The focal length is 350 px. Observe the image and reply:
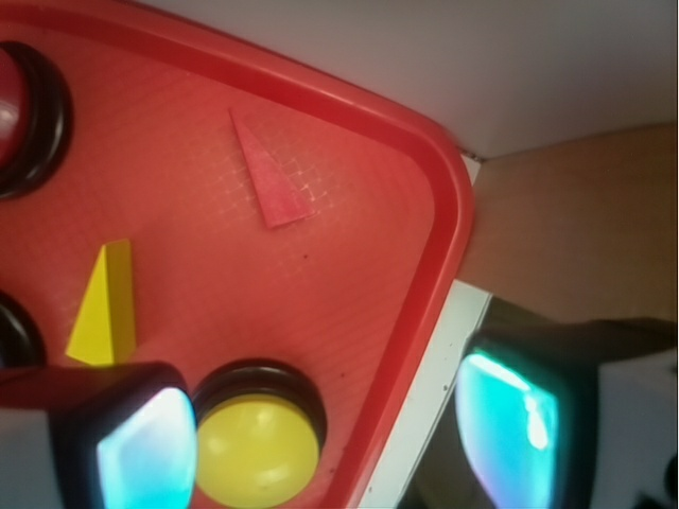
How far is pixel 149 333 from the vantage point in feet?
0.645

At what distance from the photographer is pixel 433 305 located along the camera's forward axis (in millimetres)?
210

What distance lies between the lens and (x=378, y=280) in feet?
0.702

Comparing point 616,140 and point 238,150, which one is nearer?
point 616,140

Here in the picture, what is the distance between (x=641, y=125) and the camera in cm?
12.0

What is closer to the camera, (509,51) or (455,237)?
(509,51)

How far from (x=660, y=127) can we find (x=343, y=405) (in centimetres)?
20.8

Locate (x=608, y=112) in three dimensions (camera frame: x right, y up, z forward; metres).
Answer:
(0.111, 0.057, 0.125)

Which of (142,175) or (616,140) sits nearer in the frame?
(616,140)

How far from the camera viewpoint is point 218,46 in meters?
0.173

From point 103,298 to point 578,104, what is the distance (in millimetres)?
224

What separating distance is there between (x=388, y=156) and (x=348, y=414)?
0.533ft

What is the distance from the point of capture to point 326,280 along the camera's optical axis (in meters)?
0.209

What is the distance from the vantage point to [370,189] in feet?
0.678

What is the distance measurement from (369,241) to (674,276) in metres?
0.140

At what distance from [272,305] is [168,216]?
7.7cm

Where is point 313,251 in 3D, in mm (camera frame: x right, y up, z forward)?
(-5, 5, 205)

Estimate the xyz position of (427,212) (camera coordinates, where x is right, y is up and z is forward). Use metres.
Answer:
(0.064, 0.029, 0.214)

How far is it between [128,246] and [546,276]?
206 millimetres

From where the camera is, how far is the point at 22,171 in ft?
0.535

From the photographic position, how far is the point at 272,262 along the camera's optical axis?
7.97 inches
